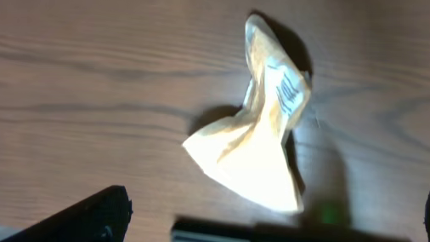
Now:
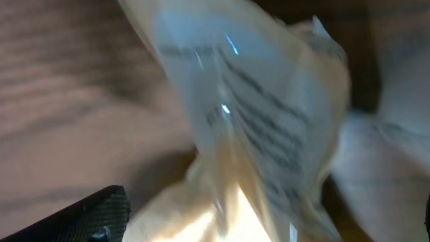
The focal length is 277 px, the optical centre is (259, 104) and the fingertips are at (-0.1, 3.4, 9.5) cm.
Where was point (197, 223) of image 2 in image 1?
[240, 130]
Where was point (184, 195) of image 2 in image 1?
[233, 120]
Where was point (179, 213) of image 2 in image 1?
[231, 125]
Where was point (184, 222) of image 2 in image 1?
[234, 128]
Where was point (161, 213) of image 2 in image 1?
[224, 124]
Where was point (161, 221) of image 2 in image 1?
[224, 127]
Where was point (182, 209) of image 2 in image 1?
[232, 124]
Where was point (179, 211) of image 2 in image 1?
[231, 125]
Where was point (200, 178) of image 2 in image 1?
[243, 116]
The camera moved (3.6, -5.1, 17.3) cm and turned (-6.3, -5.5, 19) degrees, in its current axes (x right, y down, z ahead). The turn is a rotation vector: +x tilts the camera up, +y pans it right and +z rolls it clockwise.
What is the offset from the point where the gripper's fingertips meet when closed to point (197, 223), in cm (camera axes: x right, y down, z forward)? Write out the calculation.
Same point in image 1: (240, 130)
Lens distortion: small
Without the rotation = (240, 130) rotated by (6.3, 5.5, -19) degrees = (271, 100)
Parallax in y = 100 − 223 = -123 px
Pixels from centre = 100 − 104 = -4 px
Depth = (focal length × move down − pixels from centre × move ahead) / parallax = (277 × (-5.1) − (-4) × 17.3) / (-123) = (-1412.7 − (-69.2)) / (-123) = -1343.5 / (-123) = 10.9 cm
Right of the camera = (x − centre x) × depth / focal length = (197 − 259) × 10.9 / 277 = -2.4 cm
Down from the camera = (y − centre y) × depth / focal length = (223 − 104) × 10.9 / 277 = 4.7 cm
From the fingertips = (right, down, depth) − fingertips = (-2.4, 4.7, 10.9) − (-0.1, 3.4, 9.5) = (-2.3, 1.3, 1.4) cm
Between the fingers? no
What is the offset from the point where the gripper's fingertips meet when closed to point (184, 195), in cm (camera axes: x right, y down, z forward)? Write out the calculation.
Same point in image 1: (233, 120)
Lens distortion: small
Without the rotation = (233, 120) rotated by (6.3, 5.5, -19) degrees = (261, 93)
Parallax in y = 93 − 195 = -102 px
Pixels from centre = 93 − 104 = -11 px
Depth = (focal length × move down − pixels from centre × move ahead) / parallax = (277 × (-5.1) − (-11) × 17.3) / (-102) = (-1412.7 − (-190.3)) / (-102) = -1222.4 / (-102) = 12.0 cm
Right of the camera = (x − centre x) × depth / focal length = (184 − 259) × 12.0 / 277 = -3.2 cm
Down from the camera = (y − centre y) × depth / focal length = (195 − 104) × 12.0 / 277 = 3.9 cm
From the fingertips = (right, down, depth) − fingertips = (-3.2, 3.9, 12.0) − (-0.1, 3.4, 9.5) = (-3.1, 0.5, 2.5) cm
Between the fingers? no
